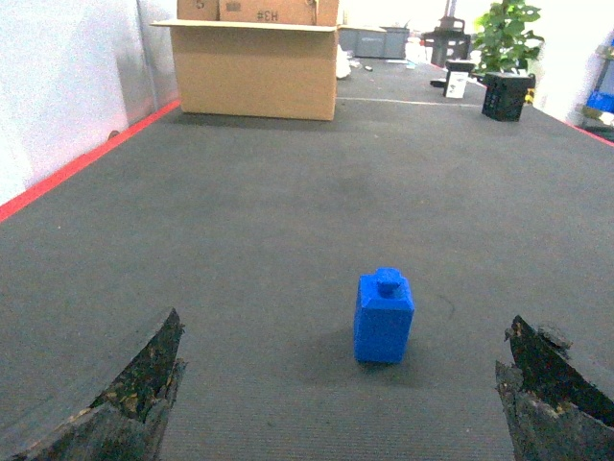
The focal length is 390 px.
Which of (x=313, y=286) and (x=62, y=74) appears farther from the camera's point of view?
(x=62, y=74)

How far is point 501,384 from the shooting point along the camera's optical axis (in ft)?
0.32

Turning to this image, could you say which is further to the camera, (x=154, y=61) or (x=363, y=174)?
(x=154, y=61)

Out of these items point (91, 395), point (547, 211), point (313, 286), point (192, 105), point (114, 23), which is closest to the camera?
point (91, 395)

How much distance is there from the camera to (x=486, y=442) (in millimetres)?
306

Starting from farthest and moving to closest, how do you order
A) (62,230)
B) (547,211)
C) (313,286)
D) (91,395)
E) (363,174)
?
(363,174)
(547,211)
(62,230)
(313,286)
(91,395)

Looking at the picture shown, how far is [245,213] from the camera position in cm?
62.8

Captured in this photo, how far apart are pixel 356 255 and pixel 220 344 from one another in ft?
0.73

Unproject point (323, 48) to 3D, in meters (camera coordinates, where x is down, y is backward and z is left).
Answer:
(-0.518, -1.046, -0.020)

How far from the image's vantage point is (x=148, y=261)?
1.636 ft

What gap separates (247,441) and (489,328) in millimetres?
272

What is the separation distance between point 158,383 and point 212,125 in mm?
1075

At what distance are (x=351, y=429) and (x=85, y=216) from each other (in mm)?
518

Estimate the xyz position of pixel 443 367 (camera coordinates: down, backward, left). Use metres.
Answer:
(0.121, -0.367, -0.121)

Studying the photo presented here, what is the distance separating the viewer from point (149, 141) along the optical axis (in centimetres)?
93.4

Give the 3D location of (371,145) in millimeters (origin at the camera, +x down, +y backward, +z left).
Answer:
(-236, -971, -138)

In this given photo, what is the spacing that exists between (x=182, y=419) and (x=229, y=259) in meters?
0.23

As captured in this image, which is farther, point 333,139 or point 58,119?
point 333,139

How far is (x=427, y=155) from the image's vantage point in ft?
3.03

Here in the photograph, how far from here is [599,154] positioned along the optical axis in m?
1.00

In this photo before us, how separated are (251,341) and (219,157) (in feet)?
1.84

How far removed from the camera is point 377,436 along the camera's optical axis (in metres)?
0.31

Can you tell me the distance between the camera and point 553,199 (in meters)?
0.73
